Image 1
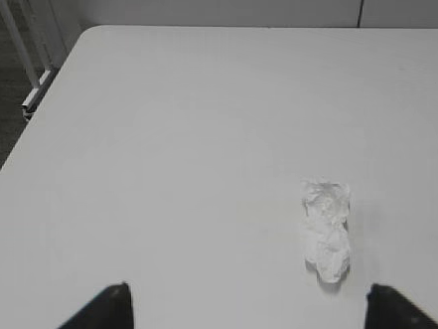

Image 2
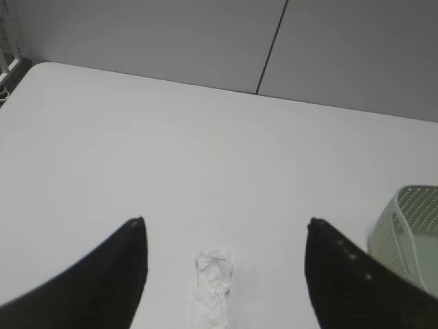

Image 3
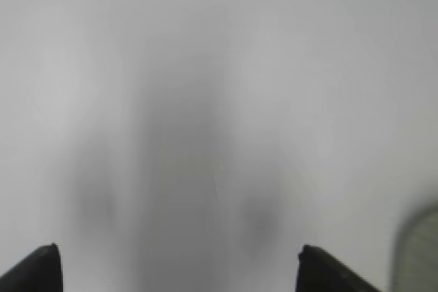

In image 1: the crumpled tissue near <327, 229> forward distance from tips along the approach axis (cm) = 27.5
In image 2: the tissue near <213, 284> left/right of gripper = left
